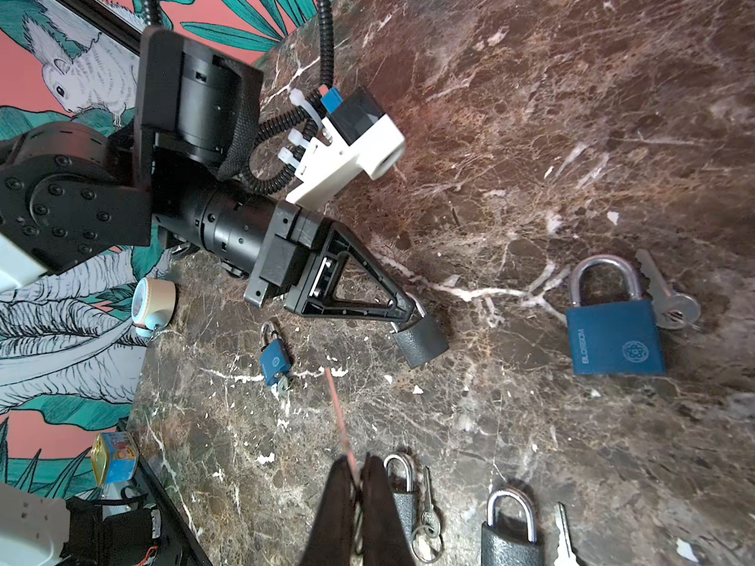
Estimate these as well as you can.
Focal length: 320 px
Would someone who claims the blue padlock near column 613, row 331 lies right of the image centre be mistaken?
no
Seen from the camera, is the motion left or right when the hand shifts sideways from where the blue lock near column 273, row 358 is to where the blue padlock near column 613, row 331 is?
right
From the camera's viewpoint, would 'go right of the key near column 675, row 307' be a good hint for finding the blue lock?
no
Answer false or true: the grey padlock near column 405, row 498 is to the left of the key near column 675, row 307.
true
